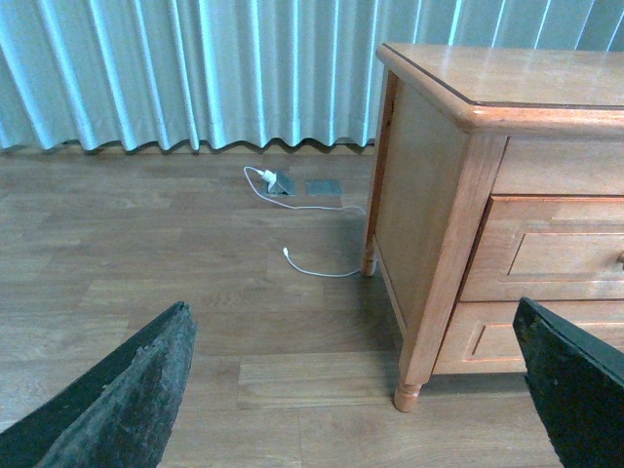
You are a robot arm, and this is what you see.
The depth at the drawer at 560,248 is 18 in.
Relative to the end effector, the drawer at 560,248 falls on the right.
